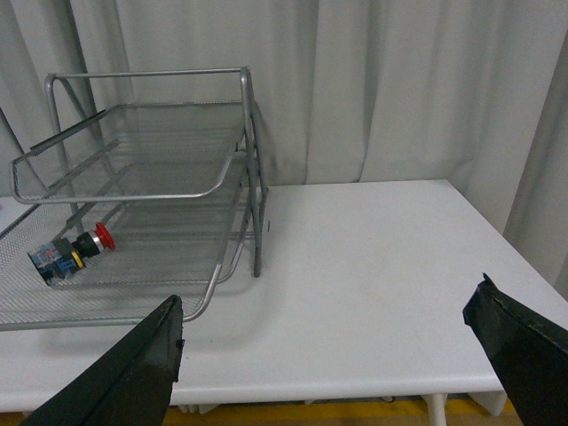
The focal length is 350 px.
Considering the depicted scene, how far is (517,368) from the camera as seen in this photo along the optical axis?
0.082 meters

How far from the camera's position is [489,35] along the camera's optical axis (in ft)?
1.961

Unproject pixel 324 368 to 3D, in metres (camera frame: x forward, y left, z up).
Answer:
(0.382, -0.043, -0.164)

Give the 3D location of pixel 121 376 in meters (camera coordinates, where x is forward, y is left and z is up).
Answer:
(0.069, 0.032, -0.032)

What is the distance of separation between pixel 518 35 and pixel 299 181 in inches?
17.73

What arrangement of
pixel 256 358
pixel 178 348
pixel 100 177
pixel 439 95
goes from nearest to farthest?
pixel 178 348 < pixel 256 358 < pixel 100 177 < pixel 439 95

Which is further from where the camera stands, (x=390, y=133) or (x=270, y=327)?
(x=390, y=133)

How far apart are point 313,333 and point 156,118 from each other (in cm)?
48.8

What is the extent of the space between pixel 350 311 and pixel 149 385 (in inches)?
15.69

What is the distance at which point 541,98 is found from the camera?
0.583 metres

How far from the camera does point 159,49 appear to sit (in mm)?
594

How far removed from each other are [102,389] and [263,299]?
1.363 ft

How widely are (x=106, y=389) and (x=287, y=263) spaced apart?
18.77 inches

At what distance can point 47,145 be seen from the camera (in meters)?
0.447

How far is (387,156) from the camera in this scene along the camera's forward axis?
0.707 m

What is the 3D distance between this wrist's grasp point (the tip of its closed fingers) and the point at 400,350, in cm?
34.7

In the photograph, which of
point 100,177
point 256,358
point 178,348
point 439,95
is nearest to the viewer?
point 178,348

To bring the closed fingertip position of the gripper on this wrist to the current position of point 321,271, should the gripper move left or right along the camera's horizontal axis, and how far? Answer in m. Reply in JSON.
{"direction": "right", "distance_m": 0.047}

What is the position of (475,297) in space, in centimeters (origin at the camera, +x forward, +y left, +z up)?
(9.9, -5.4, -2.3)

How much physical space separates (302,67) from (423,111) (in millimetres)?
246

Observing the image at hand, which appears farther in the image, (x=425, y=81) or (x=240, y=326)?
(x=425, y=81)

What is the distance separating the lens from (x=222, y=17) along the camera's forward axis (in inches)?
22.27

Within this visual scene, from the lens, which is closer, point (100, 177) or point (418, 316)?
point (418, 316)

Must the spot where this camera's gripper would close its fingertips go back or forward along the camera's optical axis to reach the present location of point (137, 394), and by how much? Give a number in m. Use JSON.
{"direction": "back", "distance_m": 0.026}

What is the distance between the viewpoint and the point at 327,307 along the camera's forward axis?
0.458m

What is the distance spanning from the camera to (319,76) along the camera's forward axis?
2.029 feet

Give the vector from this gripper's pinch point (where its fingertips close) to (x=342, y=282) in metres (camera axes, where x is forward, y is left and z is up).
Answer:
(0.399, -0.073, -0.070)
